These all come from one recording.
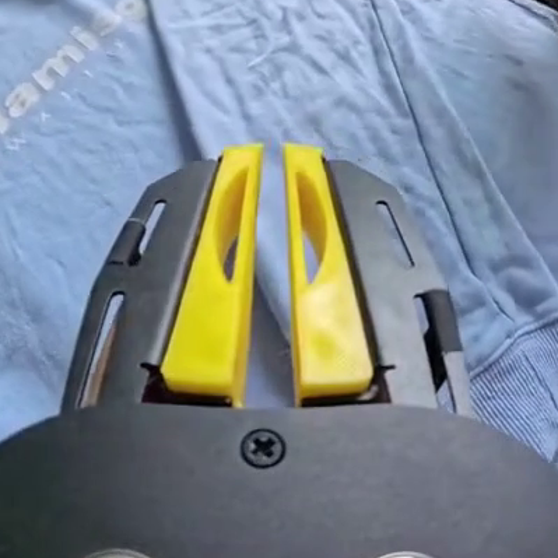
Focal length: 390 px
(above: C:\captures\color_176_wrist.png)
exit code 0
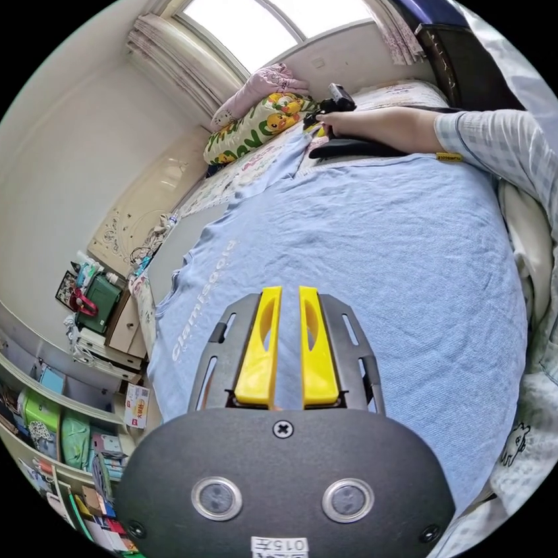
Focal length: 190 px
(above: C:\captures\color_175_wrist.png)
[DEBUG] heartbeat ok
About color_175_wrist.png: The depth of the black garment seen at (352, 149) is 43.3 centimetres.
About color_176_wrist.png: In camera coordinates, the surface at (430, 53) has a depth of 35.3 centimetres.
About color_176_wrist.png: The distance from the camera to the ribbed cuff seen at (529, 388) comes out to 25.5 centimetres.
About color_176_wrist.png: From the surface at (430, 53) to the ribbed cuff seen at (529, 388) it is 33.6 centimetres.
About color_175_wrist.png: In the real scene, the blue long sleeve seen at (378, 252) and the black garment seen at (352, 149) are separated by 39.6 centimetres, point to point.
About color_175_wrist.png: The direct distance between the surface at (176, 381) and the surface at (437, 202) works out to 64.2 centimetres.
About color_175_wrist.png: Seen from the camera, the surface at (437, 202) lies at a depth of 20.5 centimetres.
